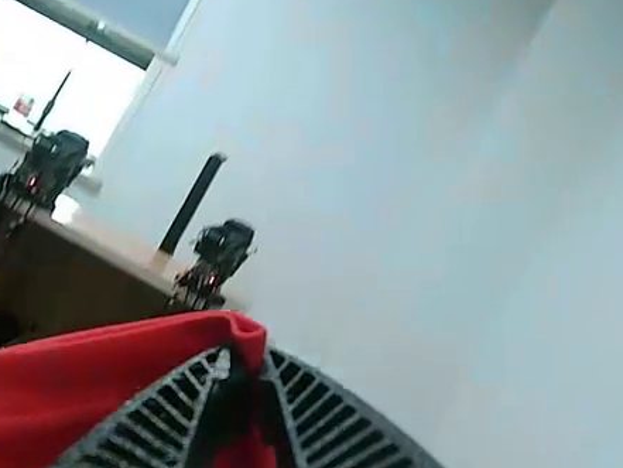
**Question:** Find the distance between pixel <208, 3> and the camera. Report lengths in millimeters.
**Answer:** Around 2134 millimeters.

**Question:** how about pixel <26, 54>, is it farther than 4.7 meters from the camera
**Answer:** No.

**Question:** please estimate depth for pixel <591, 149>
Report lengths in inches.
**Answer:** Maybe 58.5 inches.

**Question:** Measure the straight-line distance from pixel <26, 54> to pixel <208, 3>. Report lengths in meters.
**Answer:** Around 0.680 meters, point to point.

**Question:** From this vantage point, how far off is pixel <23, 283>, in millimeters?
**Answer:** Looks like 1076 millimeters.

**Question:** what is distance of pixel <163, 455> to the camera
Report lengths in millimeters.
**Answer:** 93 millimeters from the camera.

